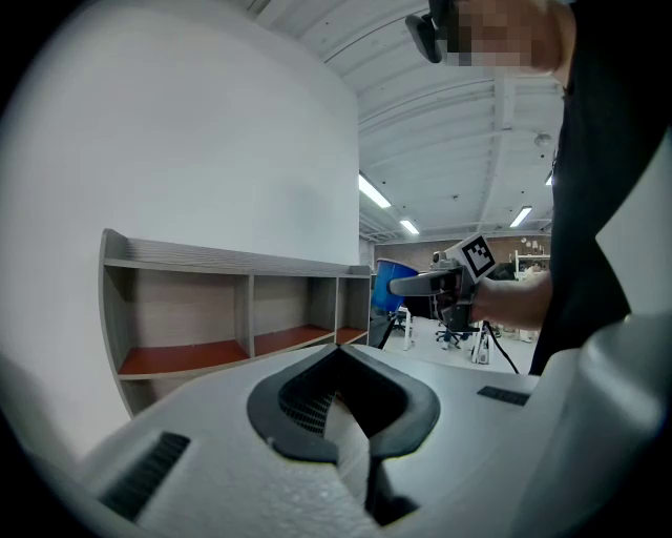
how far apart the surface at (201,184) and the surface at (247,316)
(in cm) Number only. 38.9
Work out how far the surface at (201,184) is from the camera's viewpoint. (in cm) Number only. 33.4
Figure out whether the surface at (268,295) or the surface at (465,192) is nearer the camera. surface at (268,295)
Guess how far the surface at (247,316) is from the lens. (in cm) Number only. 33.7
